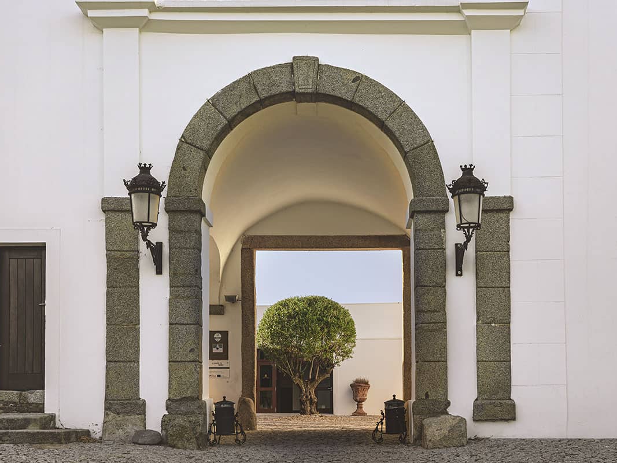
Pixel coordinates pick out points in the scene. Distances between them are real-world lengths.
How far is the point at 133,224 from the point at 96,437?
68.8 inches

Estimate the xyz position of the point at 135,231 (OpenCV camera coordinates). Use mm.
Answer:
(-1393, -2, 6975)

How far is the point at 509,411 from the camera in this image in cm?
682

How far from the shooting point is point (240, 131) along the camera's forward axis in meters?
7.74

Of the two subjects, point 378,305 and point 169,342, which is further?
point 378,305

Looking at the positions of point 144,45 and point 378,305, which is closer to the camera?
point 144,45

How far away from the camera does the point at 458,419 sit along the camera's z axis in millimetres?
6618

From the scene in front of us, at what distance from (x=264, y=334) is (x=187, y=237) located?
711 centimetres

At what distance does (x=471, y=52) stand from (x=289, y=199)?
4993 mm

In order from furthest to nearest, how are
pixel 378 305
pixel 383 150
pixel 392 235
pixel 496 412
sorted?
pixel 378 305, pixel 392 235, pixel 383 150, pixel 496 412

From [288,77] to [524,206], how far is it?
86.2 inches

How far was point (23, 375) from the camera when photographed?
721 centimetres

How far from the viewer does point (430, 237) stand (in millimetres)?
6976

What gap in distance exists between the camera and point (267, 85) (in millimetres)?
7159

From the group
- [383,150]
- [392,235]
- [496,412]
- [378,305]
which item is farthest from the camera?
[378,305]

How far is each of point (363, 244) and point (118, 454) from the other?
6.24 metres

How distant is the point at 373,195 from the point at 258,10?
4.27 metres

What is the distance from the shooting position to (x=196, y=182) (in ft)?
23.2

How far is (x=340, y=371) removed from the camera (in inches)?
681

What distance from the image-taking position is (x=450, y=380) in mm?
6895

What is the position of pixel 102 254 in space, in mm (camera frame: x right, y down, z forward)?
(-1670, 190, 7045)

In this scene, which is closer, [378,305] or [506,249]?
[506,249]

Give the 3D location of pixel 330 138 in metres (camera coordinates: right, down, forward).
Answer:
(0.23, -0.98, 9.16)
